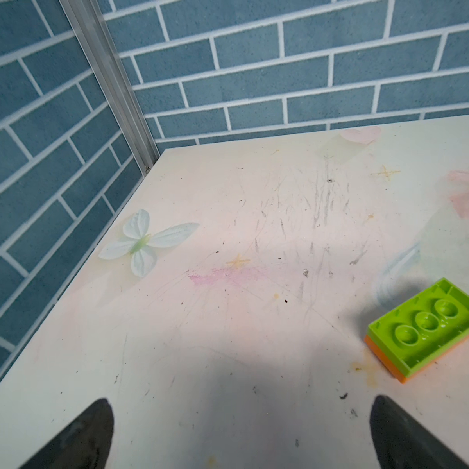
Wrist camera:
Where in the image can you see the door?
Door not visible

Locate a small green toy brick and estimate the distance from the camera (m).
x=428, y=328, 0.166 metres

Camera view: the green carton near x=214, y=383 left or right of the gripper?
Not in this picture

